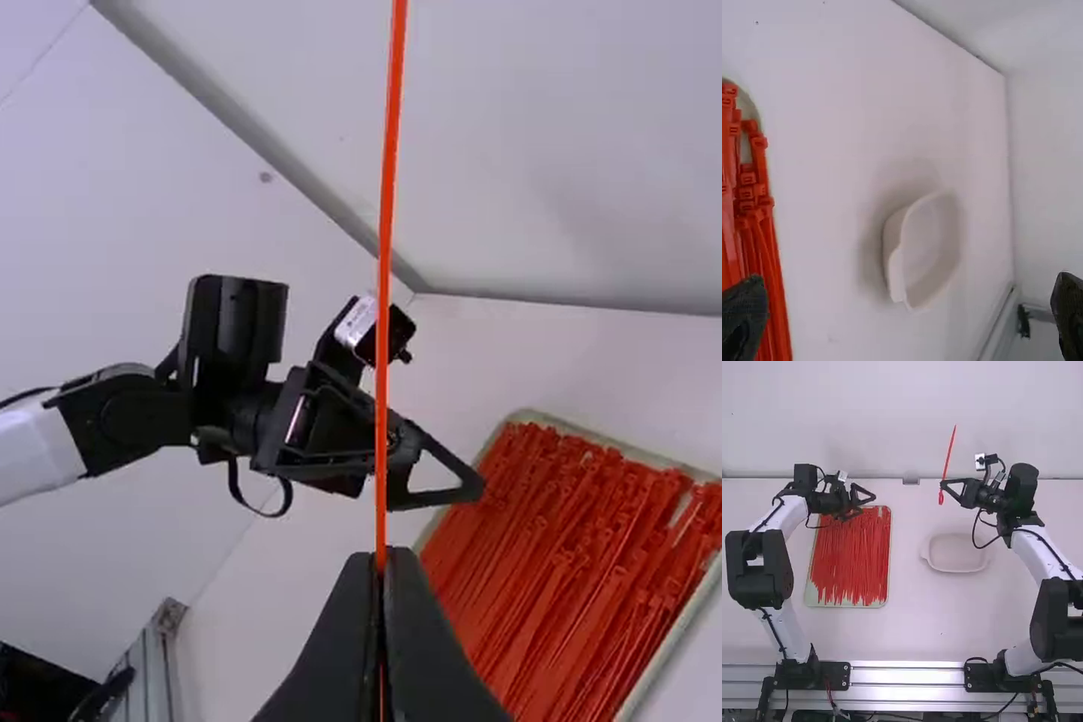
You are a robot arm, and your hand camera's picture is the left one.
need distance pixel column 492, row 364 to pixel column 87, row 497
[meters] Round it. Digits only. 0.60
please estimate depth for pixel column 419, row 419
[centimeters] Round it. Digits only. 74
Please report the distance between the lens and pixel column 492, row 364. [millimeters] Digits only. 686
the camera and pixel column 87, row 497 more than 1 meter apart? No.
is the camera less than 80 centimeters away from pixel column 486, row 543 Yes.
